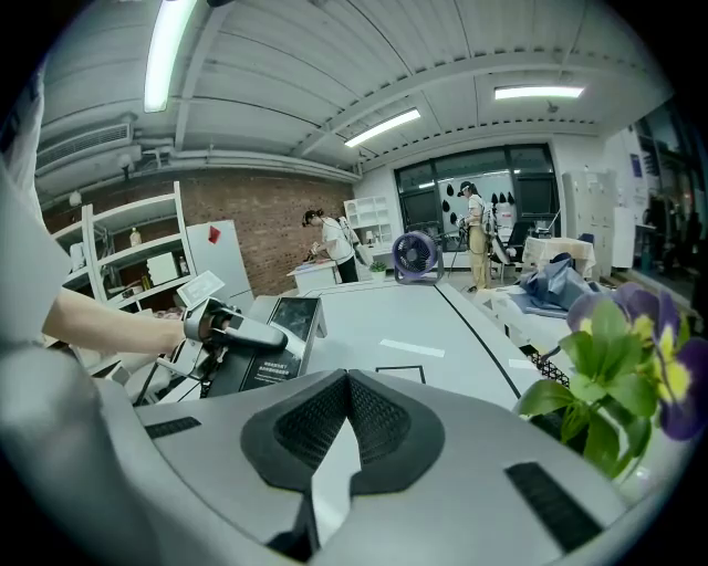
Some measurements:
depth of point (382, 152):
3.1 m
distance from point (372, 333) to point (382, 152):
4.3 m
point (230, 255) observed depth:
1.6 m
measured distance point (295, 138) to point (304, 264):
2.1 m
